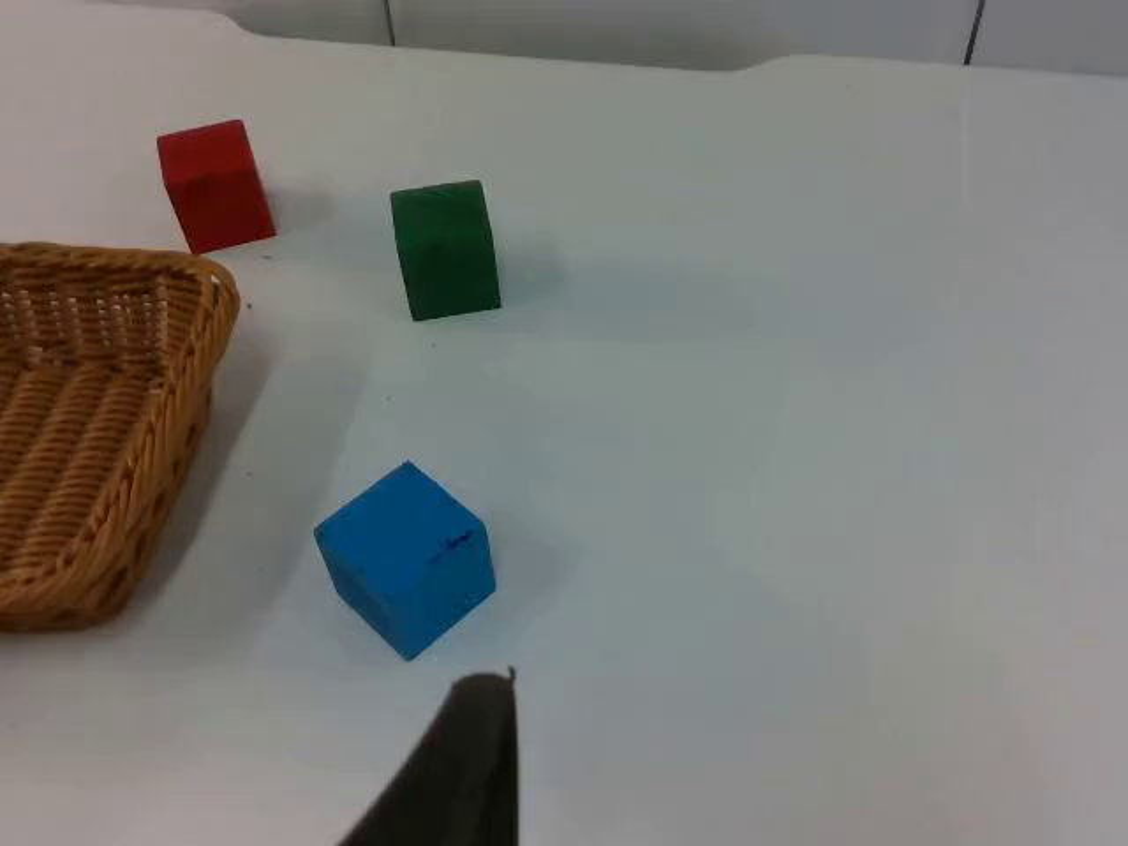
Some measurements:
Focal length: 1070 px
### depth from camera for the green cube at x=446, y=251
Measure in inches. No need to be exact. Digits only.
21

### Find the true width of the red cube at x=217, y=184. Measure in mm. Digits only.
47

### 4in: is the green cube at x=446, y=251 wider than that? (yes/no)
no

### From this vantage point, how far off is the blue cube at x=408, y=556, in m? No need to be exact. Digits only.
0.41

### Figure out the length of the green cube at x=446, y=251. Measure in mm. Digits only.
67

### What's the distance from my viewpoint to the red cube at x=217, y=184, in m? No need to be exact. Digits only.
0.59

